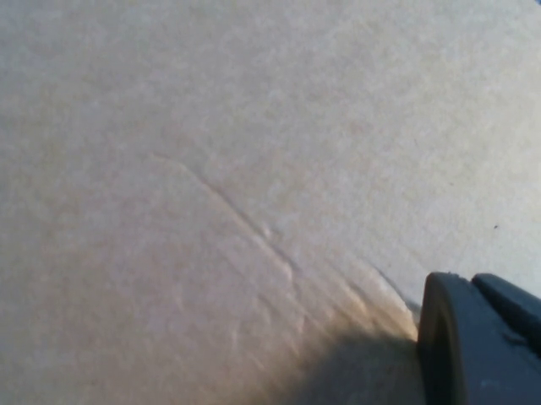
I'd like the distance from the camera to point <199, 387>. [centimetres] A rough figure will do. It's 11 centimetres away.
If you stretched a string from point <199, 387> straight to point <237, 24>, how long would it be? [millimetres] 109 millimetres or so.
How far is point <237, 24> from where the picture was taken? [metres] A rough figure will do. It's roughly 0.16 metres from the lens.
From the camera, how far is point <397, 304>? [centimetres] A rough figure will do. Close to 13 centimetres.
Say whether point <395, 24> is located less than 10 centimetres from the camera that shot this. no
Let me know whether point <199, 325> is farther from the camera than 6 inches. no
